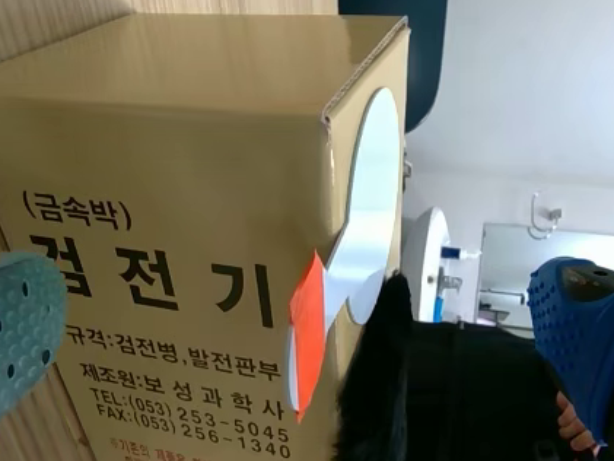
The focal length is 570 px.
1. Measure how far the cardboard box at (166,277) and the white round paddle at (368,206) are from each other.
5.8 centimetres
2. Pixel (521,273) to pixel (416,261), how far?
73.1 centimetres
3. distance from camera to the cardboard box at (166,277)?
15.7 centimetres
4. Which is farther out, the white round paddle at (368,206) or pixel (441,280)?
pixel (441,280)
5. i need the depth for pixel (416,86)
70.9 centimetres
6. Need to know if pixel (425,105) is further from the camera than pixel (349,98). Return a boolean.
true
